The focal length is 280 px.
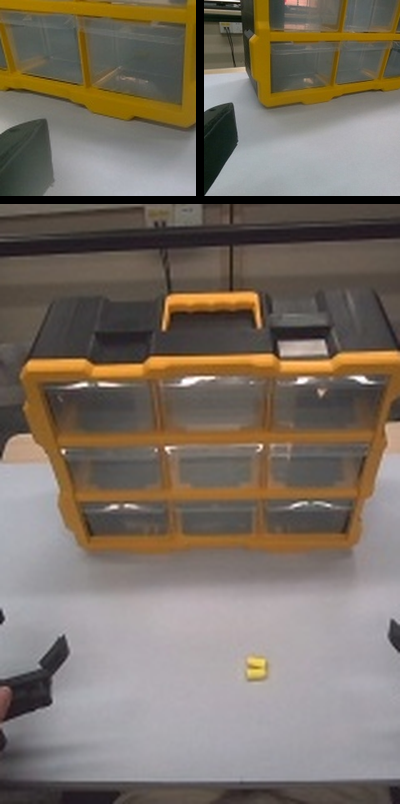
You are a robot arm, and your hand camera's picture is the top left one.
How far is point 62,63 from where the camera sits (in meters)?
0.341

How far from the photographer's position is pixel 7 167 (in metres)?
0.073

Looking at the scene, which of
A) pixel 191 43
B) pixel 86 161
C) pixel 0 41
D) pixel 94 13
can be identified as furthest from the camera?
pixel 0 41

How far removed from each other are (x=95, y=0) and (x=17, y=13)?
0.344 feet

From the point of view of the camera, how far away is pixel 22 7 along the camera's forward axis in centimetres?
33.1

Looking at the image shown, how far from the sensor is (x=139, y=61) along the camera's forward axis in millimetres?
279

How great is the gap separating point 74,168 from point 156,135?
8.5cm

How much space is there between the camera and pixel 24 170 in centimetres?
8.0

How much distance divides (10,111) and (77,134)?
101 millimetres

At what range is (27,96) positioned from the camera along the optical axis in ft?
1.251

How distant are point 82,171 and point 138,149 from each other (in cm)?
5.4

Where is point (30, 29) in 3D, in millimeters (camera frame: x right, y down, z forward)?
(-75, -79, 348)

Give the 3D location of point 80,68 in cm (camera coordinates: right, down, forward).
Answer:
(-1.8, -3.3, 32.7)

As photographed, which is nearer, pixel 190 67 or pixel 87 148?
pixel 190 67

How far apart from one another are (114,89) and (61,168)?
0.109 m

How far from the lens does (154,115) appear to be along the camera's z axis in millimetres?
276

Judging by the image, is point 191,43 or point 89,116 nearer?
point 191,43

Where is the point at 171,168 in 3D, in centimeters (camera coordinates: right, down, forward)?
(6.1, 6.0, 22.3)

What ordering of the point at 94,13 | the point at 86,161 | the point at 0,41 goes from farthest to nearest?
the point at 0,41
the point at 94,13
the point at 86,161

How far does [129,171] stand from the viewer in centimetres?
22.8

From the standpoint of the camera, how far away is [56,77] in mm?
356

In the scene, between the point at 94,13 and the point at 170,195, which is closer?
the point at 170,195

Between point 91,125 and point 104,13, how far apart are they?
0.376ft
